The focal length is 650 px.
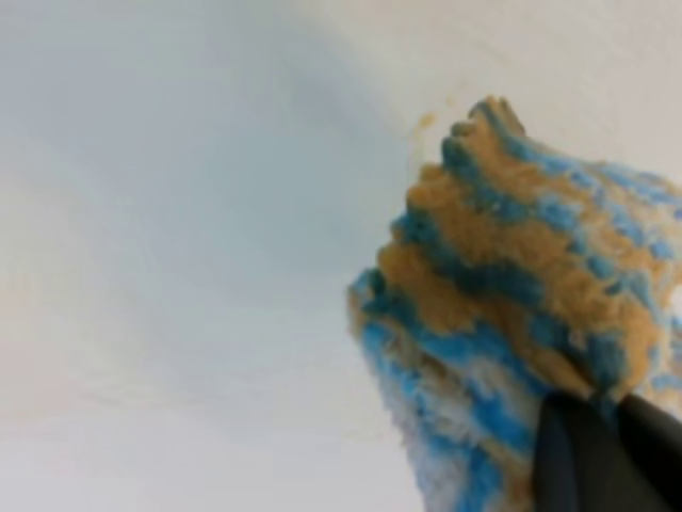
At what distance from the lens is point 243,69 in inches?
8.04

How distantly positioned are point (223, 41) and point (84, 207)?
0.229 ft

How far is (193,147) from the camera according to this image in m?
0.209

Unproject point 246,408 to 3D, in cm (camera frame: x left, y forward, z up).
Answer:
(2.9, 22.7, -4.7)

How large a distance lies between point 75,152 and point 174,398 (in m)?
0.089

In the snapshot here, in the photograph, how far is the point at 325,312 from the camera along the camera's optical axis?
0.223 meters

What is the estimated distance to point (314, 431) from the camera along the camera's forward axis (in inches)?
9.11

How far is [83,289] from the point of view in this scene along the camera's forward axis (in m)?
0.219

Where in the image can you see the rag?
[513, 268]

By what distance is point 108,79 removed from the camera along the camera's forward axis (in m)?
0.205

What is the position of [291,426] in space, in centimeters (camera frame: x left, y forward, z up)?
(1.3, 23.0, -5.3)

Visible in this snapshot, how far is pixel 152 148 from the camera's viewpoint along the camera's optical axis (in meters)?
0.209

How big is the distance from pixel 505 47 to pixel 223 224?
108mm

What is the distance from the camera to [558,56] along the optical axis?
0.214 metres

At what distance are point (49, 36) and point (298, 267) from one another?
4.12 inches
